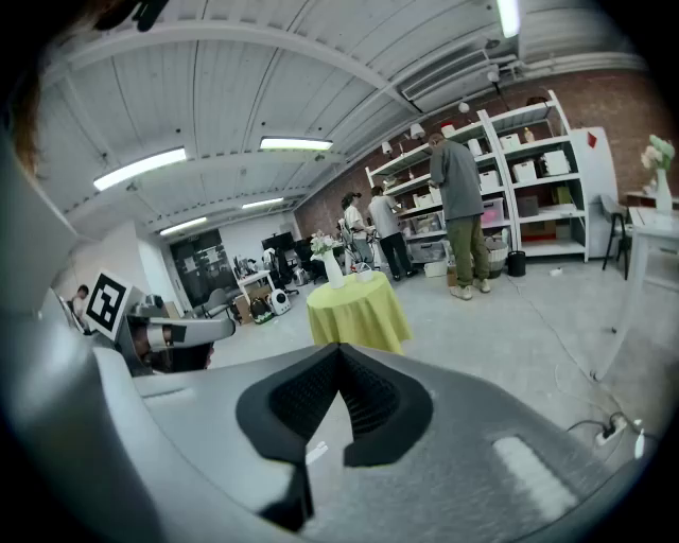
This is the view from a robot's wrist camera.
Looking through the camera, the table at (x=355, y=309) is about 72 centimeters away.
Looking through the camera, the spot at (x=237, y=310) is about 264 centimeters away.
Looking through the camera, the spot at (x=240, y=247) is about 482 centimeters away.
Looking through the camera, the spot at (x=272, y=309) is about 255 centimeters away.
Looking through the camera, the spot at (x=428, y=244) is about 224 centimeters away.
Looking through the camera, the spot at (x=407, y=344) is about 115 centimeters away.
